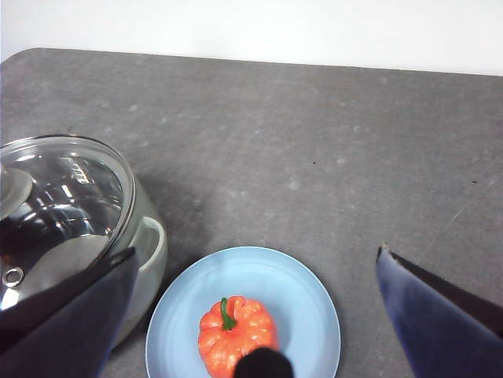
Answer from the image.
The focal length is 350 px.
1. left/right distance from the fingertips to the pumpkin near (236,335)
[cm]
Something like 1.9 cm left.
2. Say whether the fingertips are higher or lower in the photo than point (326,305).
The fingertips are higher in the photo.
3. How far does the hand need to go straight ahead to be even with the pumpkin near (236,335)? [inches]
Looks like 5.8 in.
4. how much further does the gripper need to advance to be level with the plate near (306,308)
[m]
Still 0.208 m.
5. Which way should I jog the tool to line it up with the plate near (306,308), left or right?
I'm going with right.
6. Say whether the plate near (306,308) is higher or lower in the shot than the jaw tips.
In the shot, the plate near (306,308) appears lower than the jaw tips.
